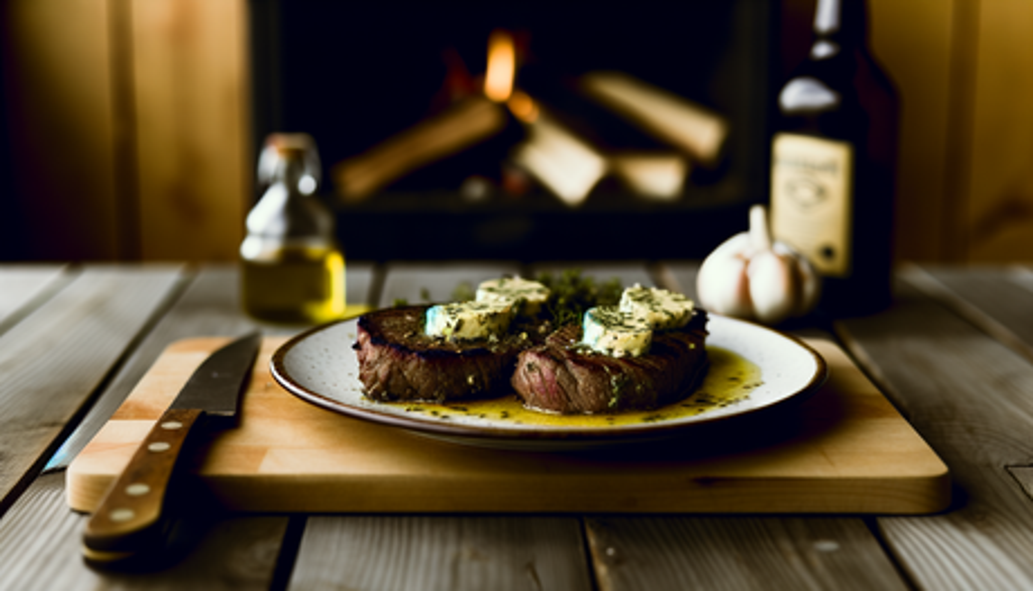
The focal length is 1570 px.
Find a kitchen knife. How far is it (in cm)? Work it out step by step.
Position in the image: (160, 457)
Edges: (95, 560), (252, 333)
Span in pixels = √((252 - 95)² + (560 - 333)²) = 276 px
Real span ≈ 12.1 cm
Depth = focal length · real span / span in pixels = 1570 · 12.1 / 276 = 68.8 cm
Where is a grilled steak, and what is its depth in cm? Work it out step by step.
Position in the image: (434, 358)
Edges: (360, 356), (540, 342)
Span in pixels = √((540 - 360)² + (356 - 342)²) = 181 px
Real span ≈ 8.9 cm
Depth = focal length · real span / span in pixels = 1570 · 8.9 / 181 = 77.2 cm
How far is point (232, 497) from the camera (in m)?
0.705
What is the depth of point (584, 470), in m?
0.710
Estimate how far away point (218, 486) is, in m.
0.704
